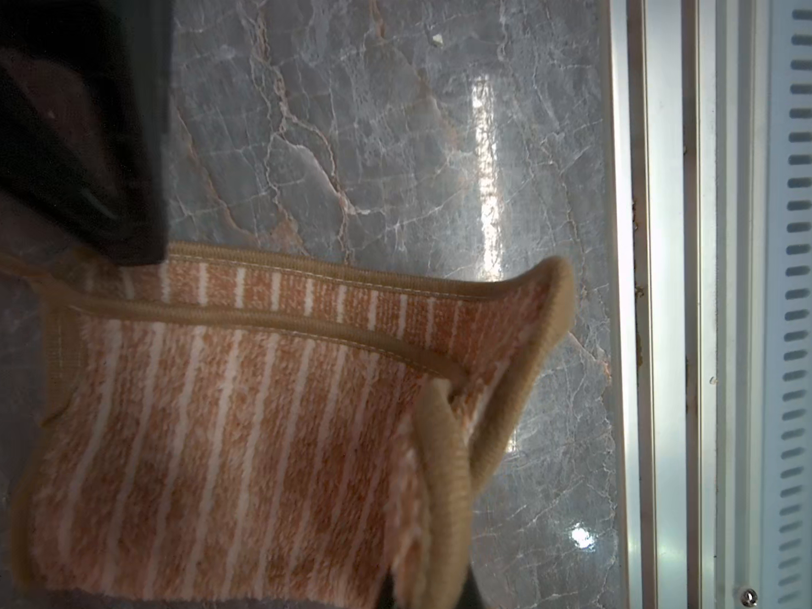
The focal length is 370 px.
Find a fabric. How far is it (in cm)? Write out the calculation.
Location: (284, 410)
Edges: (255, 597), (269, 254)
Size in pixels = √((269 − 255)² + (597 − 254)²) = 343 px
True size ≈ 13.1 cm
Distance from the camera = focal length × true size / size in pixels = 370 × 13.1 / 343 = 14.1 cm
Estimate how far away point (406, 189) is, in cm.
15.8
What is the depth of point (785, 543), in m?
0.221
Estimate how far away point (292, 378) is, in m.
0.144
